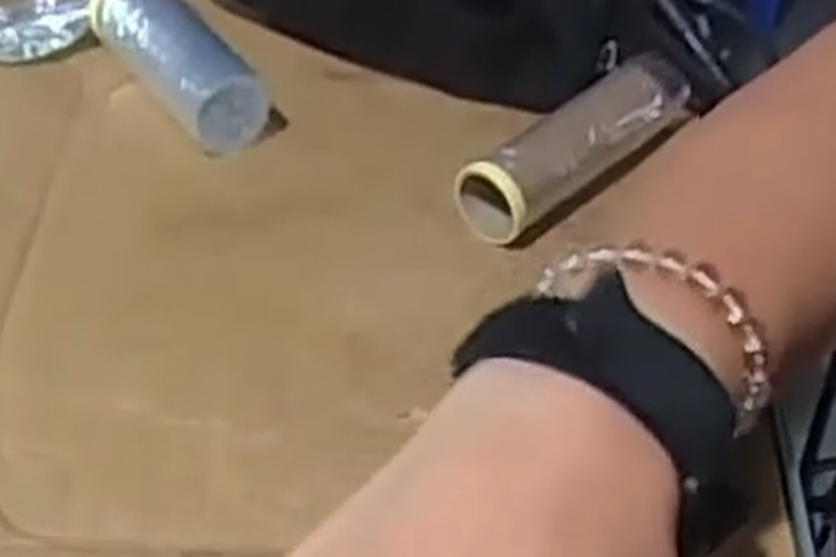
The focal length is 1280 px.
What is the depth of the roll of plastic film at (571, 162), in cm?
47.9
